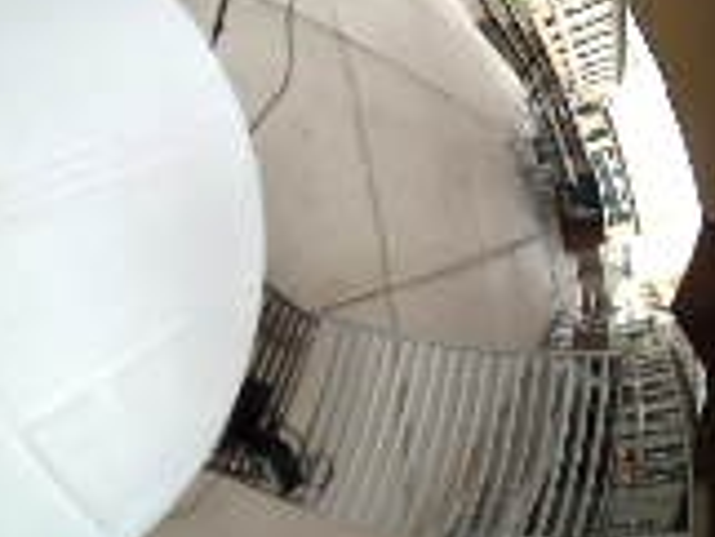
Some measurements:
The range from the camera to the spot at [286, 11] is 153.0 centimetres.
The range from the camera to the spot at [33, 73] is 17.9 centimetres.
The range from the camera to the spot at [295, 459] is 73.4 centimetres.
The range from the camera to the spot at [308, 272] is 146.4 centimetres.
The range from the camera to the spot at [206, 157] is 31.6 centimetres.
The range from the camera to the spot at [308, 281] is 145.9 centimetres.
